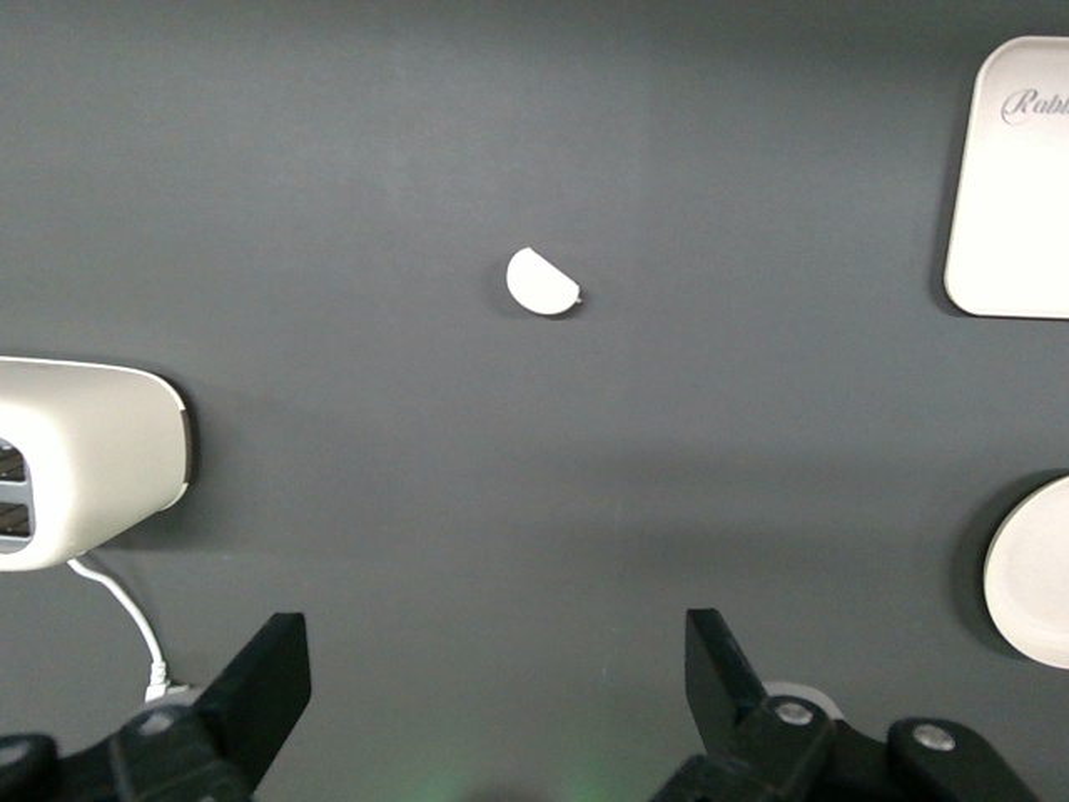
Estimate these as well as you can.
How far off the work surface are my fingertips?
approximately 43.6 cm
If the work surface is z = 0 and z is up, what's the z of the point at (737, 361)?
approximately 0.0 cm
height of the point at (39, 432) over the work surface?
approximately 16.7 cm
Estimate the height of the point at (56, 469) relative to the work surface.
approximately 16.8 cm
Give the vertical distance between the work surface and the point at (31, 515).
approximately 16.3 cm
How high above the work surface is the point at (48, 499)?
approximately 17.0 cm
